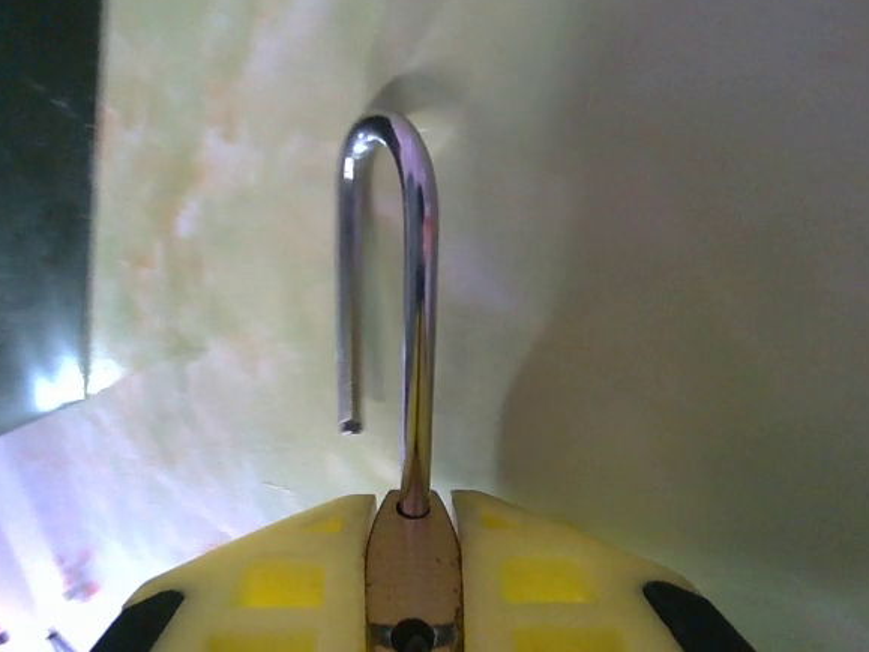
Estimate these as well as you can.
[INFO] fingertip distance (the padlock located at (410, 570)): 0.7 inches
